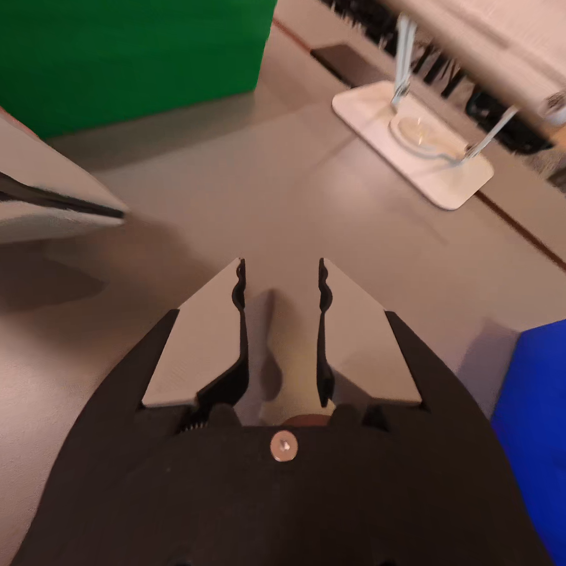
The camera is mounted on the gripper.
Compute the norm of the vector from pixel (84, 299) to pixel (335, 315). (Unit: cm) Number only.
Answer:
16.9
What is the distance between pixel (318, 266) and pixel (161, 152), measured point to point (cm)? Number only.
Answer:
18.5
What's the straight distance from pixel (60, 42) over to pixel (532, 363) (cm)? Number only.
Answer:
43.1
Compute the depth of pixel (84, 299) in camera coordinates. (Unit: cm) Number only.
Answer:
16.0
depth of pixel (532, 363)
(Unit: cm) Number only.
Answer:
20.1
